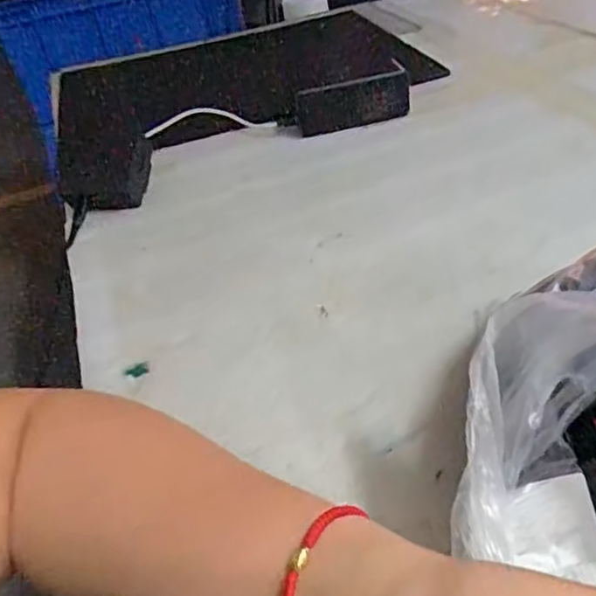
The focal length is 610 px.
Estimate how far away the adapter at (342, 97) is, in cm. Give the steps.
Endpoints: (292, 116), (410, 90)
Physical size ≈ 13.8 cm
Size in pixels = sqrt((410 - 292)^2 + (116 - 90)^2) = 121 px
Depth = focal length * physical size / size in pixels = 610 * 13.8 / 121 = 69.6 cm
